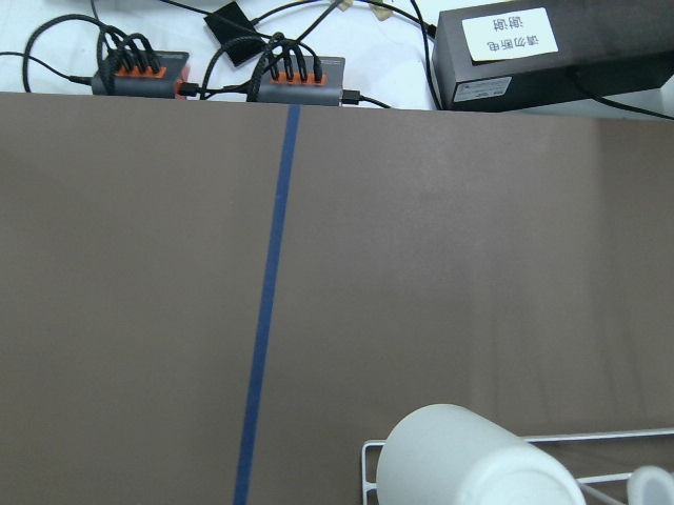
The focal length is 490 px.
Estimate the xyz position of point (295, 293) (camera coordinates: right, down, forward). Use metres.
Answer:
(-0.033, 0.032, 0.373)

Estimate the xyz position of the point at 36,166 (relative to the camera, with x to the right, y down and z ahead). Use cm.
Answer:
(-25.8, -7.2, 41.6)

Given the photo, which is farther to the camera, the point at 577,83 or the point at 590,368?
the point at 577,83

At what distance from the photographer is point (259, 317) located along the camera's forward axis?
370 mm

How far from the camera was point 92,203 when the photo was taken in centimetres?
40.4

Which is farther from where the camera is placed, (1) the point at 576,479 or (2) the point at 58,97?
(2) the point at 58,97

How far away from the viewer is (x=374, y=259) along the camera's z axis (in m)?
0.376

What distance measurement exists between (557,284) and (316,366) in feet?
0.619

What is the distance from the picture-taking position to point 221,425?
352 millimetres

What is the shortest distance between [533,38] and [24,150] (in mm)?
469

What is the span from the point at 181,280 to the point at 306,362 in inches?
4.65

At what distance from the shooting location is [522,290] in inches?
14.24

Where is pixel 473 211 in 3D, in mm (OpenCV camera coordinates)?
(105, -30, 380)

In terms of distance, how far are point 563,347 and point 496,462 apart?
0.629ft

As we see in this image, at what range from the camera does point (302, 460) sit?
342 millimetres

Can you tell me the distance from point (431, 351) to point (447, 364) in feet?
0.046

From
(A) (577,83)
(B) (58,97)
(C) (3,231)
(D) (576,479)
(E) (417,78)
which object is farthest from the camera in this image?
(E) (417,78)

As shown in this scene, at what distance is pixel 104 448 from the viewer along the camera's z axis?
353 millimetres

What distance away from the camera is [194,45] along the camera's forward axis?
0.555 m

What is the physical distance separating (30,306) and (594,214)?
446mm

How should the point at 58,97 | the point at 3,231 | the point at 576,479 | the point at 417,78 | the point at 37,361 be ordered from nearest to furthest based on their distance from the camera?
the point at 576,479 → the point at 37,361 → the point at 3,231 → the point at 58,97 → the point at 417,78

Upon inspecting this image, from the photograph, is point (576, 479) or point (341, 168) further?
point (341, 168)

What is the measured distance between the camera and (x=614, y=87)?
0.488 metres
